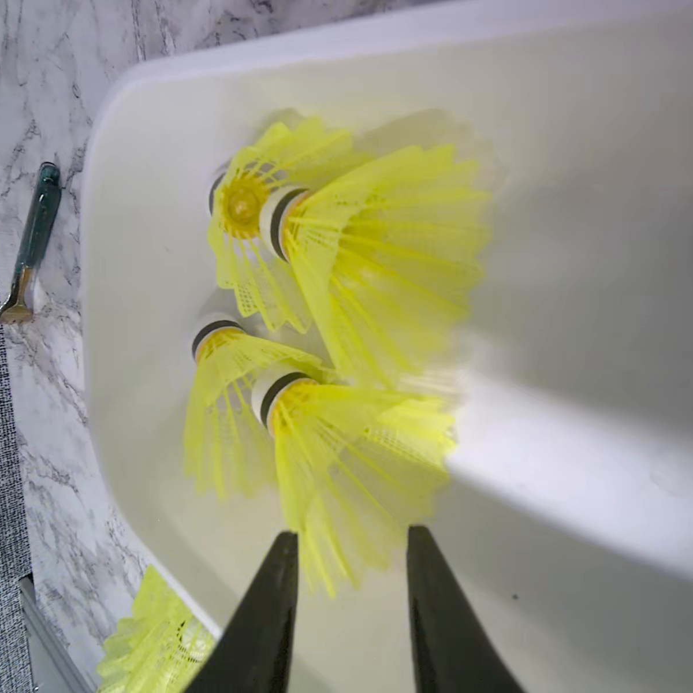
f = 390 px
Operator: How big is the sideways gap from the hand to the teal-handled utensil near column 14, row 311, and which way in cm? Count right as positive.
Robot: -32.9
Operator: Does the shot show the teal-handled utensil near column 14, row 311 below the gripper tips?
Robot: no
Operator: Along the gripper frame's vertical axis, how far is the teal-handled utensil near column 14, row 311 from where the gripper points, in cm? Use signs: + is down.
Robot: 6.1
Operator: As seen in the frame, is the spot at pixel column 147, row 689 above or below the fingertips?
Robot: below
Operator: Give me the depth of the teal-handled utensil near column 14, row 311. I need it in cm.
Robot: 37.8
